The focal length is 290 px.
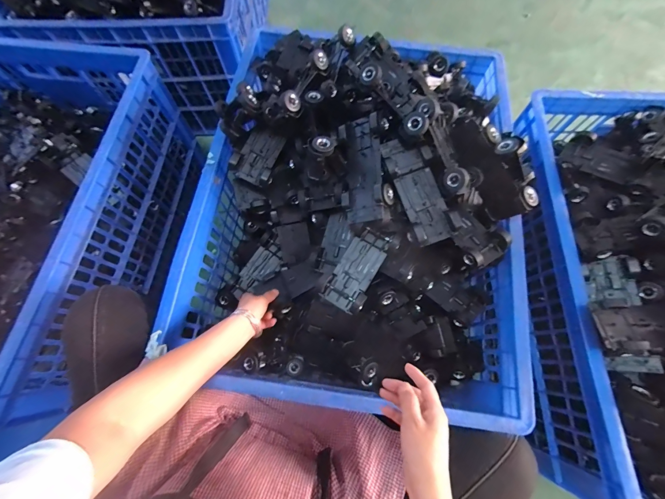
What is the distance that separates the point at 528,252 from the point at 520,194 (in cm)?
21.7

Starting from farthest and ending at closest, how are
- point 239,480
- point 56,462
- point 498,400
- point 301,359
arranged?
point 301,359
point 498,400
point 239,480
point 56,462

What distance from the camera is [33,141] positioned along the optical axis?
2.021 ft

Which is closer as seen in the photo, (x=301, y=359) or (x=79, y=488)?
(x=79, y=488)

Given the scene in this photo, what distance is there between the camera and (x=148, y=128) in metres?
0.73

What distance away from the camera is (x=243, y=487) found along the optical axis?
39.7 centimetres

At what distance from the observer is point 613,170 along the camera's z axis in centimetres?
61.5

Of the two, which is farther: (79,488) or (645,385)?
(645,385)

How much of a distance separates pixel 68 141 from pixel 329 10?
1.17m

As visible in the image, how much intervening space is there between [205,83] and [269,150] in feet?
1.72

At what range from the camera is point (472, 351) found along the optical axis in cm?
58.9

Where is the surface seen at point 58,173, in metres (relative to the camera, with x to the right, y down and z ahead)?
(-0.619, -0.171, 0.661)

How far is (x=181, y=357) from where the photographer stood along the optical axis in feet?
1.34

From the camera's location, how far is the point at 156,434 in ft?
1.37

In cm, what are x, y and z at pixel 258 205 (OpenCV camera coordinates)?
(-15.5, -9.3, 61.7)

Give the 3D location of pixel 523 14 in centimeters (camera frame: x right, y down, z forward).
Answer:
(84.6, -104.0, 129.5)

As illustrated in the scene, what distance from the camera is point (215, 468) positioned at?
415mm

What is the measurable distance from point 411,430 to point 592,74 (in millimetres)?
1507

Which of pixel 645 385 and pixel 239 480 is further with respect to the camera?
pixel 645 385

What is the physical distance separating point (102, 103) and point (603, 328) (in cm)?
123.0

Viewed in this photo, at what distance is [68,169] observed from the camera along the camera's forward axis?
66.6 cm

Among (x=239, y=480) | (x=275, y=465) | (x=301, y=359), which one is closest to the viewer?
(x=239, y=480)

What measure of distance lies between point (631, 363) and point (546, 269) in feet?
0.67
